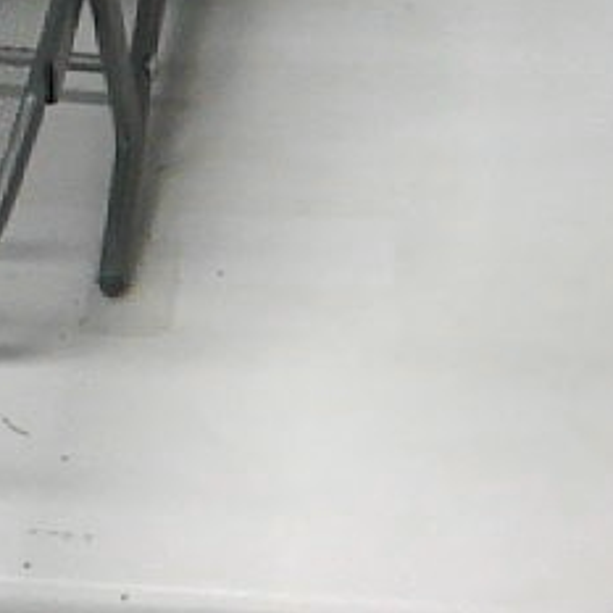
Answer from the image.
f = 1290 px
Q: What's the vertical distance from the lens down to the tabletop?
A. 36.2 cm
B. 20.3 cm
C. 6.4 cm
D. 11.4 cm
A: A. 36.2 cm
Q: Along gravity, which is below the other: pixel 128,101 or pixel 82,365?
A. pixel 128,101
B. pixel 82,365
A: B. pixel 82,365
